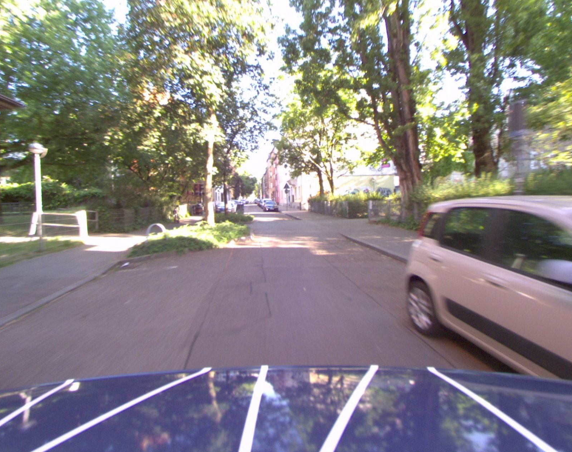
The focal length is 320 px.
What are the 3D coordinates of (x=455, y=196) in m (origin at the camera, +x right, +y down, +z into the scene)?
(5.04, -0.92, 10.09)

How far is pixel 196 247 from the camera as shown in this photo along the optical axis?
10072 mm

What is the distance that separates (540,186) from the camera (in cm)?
745

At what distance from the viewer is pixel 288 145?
30422 millimetres

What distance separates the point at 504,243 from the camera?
8.83 ft

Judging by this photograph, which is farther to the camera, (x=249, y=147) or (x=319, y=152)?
(x=319, y=152)

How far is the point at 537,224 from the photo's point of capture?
2494 millimetres

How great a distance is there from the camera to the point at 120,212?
16497mm

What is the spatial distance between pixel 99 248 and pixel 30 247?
196 cm

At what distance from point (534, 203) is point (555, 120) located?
4332 millimetres

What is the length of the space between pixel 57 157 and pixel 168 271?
1395 centimetres

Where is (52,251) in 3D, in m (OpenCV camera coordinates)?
(-7.10, 0.76, 9.42)

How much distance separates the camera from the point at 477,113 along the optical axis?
1321 centimetres

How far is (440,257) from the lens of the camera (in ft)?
11.5

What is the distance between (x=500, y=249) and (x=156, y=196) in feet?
82.0

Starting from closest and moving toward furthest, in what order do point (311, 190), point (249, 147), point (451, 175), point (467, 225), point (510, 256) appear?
point (510, 256), point (467, 225), point (249, 147), point (451, 175), point (311, 190)

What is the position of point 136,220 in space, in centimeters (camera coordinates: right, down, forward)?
(-791, -28, 1649)

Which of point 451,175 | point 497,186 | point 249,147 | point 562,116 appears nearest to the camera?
point 497,186

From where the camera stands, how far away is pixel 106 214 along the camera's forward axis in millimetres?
14831

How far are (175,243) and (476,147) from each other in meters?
14.2

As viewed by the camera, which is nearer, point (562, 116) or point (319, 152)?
point (562, 116)

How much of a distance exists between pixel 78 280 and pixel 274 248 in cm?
561

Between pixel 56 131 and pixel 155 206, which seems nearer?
pixel 56 131
